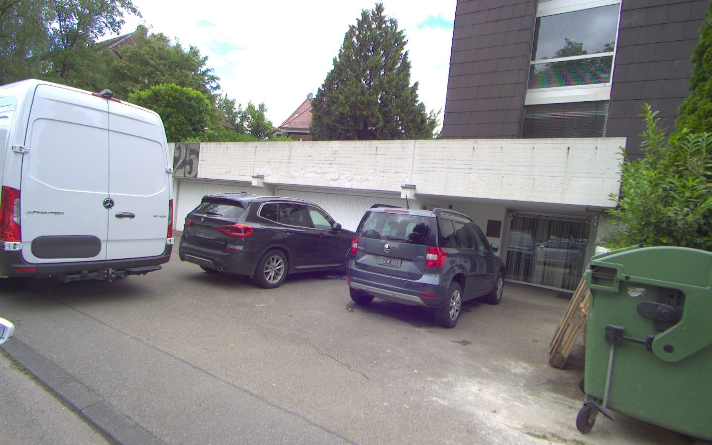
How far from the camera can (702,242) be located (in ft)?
11.5

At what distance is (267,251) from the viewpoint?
6.48 metres

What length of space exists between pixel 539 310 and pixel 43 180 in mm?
8115

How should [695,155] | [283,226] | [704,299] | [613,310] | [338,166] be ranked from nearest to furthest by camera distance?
[704,299] → [613,310] → [695,155] → [283,226] → [338,166]

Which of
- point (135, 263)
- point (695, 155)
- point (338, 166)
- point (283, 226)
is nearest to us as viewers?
point (695, 155)

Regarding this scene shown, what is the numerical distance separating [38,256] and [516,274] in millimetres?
10669

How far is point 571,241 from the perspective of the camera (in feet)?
33.1

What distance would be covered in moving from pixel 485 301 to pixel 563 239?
13.3 ft

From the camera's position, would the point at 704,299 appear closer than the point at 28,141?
Yes

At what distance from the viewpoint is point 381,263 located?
17.9 feet

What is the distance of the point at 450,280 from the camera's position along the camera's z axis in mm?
5081

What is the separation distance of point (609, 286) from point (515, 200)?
5.71m

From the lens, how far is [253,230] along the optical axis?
6.32 metres

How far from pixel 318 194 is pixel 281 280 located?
524cm

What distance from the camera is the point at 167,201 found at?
5.41 metres

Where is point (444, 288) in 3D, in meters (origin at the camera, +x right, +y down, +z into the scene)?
(1.19, 0.74, 5.01)

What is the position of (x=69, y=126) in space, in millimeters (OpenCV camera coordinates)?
(-3423, -1212, 4344)

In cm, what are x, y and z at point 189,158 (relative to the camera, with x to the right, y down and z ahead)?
(-648, -273, 1413)

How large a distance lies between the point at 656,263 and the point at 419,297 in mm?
2850

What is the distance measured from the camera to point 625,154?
4.22 m

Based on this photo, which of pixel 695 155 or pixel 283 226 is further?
pixel 283 226

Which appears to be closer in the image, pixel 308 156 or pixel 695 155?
pixel 695 155

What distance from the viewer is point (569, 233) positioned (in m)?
10.1
